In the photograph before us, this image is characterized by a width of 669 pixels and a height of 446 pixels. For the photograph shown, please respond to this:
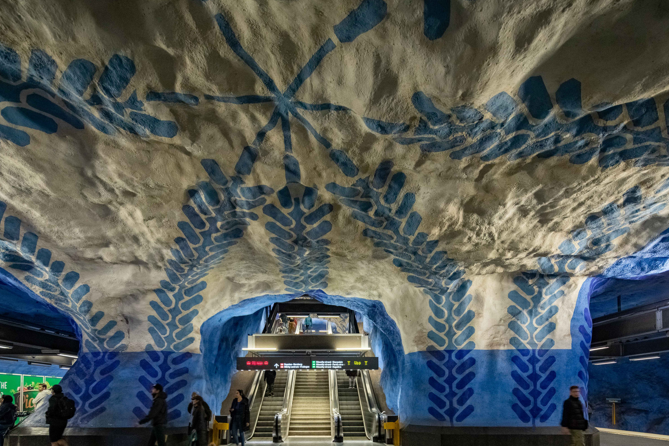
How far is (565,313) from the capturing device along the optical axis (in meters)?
9.54

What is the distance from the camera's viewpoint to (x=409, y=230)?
750 centimetres

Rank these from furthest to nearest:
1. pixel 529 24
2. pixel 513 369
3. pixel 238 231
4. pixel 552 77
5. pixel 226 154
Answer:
1. pixel 513 369
2. pixel 238 231
3. pixel 226 154
4. pixel 552 77
5. pixel 529 24

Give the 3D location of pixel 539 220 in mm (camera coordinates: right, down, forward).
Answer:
(3324, -33, 7539)

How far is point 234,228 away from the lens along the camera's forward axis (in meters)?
7.65

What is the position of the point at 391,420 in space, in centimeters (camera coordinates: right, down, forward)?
(127, 447, 1037)

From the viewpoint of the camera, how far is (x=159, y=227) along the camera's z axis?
7.23 metres

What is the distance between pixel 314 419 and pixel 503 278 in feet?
23.5

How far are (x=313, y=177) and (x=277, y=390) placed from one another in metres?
11.1

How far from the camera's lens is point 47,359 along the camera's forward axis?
15.9 metres

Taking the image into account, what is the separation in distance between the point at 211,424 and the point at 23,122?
764 centimetres

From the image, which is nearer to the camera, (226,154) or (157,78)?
(157,78)

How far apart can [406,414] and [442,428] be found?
128cm

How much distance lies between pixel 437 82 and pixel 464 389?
664 centimetres

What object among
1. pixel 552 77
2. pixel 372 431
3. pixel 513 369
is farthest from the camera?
pixel 372 431

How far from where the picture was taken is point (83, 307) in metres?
8.67

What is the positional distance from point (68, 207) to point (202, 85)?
3416 mm

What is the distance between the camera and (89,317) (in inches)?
348

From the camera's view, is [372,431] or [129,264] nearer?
[129,264]

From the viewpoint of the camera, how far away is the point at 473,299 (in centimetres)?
940

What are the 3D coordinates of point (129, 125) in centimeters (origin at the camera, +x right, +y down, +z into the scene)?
(-239, -113, 525)

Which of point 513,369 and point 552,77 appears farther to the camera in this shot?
point 513,369

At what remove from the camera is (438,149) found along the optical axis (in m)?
5.85
